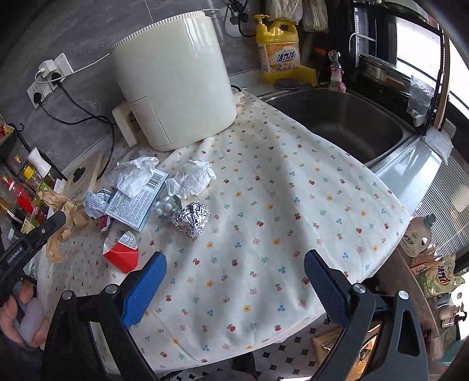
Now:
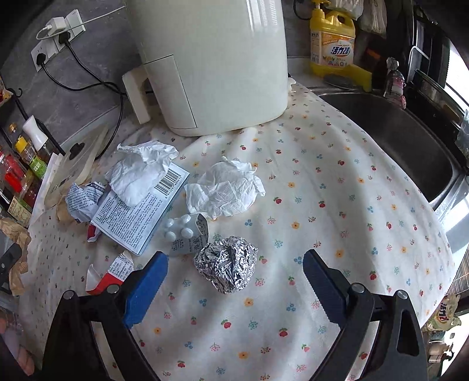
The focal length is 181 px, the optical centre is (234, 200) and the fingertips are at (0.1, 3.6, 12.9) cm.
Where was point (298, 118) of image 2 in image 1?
[244, 123]
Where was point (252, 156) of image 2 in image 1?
[210, 156]
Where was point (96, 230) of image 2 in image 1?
[107, 221]
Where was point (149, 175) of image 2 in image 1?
[141, 177]
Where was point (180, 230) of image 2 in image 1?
[164, 206]
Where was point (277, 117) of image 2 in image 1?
[229, 126]
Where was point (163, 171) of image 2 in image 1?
[150, 174]
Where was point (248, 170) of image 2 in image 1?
[205, 165]
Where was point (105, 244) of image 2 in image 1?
[114, 230]
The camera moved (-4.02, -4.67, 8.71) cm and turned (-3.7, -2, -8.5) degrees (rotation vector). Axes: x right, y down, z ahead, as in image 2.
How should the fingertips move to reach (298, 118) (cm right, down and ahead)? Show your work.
Match in image 1: (244, 123)
Lens distortion: too large to triangulate
Depth by eye: about 23.9 cm
Right of the camera: about 9.6 cm
Down from the camera: about -12.3 cm
Offset = (right, down, depth) - fingertips = (9.6, -12.3, 23.9) - (0.1, 3.6, 12.9) = (9.5, -15.9, 11.0) cm
Between the fingers? no
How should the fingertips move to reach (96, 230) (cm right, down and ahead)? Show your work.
Match in image 1: (107, 221)
Lens distortion: too large to triangulate
Depth by eye: about 16.4 cm
Right of the camera: about -16.2 cm
Down from the camera: about 3.5 cm
Offset = (right, down, depth) - fingertips = (-16.2, 3.5, 16.4) - (0.1, 3.6, 12.9) = (-16.3, -0.1, 3.5) cm
Between the fingers? no
